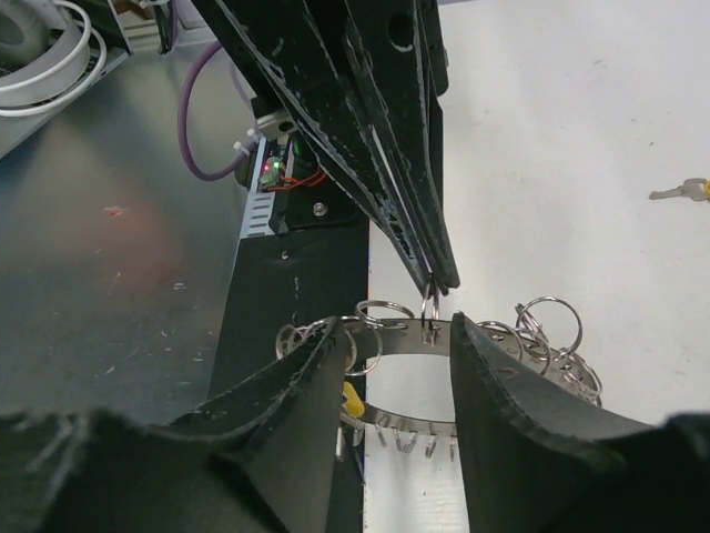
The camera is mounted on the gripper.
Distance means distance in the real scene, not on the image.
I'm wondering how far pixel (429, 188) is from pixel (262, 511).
approx 10.3 cm

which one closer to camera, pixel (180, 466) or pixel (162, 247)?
Pixel (180, 466) sits closer.

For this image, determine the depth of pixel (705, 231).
36.5 cm from the camera.

